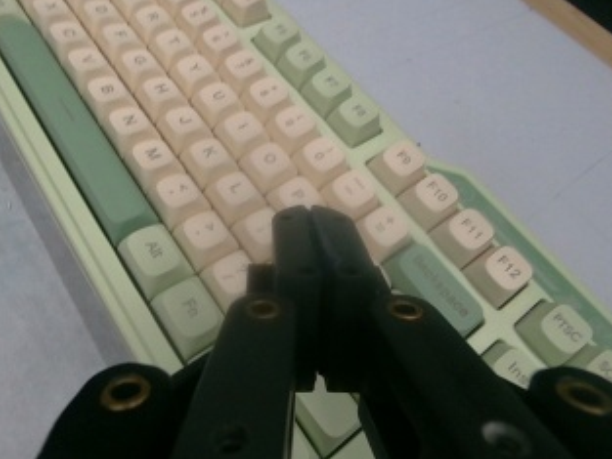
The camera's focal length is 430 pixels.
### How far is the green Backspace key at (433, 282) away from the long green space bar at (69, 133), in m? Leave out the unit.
0.143

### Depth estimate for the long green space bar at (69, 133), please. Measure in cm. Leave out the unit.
15.2

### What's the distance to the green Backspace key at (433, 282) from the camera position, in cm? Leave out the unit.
15.2

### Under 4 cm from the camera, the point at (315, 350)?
no

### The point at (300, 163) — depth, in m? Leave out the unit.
0.169

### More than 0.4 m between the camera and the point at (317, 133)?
no

